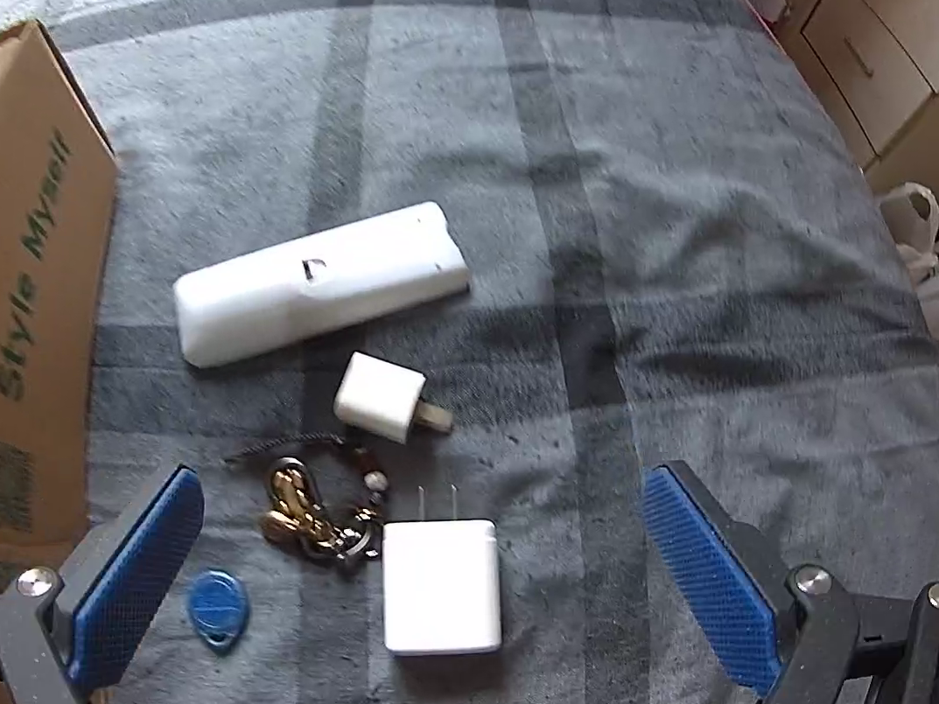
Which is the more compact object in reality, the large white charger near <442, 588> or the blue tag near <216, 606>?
the blue tag
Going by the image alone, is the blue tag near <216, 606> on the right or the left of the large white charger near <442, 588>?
left
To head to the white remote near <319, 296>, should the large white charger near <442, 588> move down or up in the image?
up
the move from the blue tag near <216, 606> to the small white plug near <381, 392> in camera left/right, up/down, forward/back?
right 6.6cm; up 8.7cm; forward 2.4cm
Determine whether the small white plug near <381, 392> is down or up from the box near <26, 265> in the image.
down
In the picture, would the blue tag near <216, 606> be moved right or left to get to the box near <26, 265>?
left
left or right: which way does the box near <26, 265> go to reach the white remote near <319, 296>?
right
